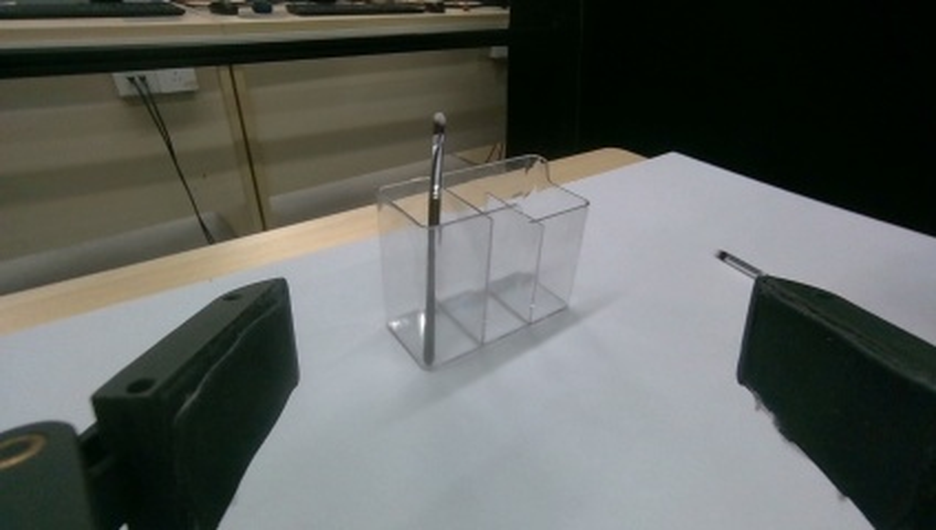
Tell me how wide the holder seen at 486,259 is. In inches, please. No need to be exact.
roughly 5 inches
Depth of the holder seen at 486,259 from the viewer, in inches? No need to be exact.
roughly 11 inches
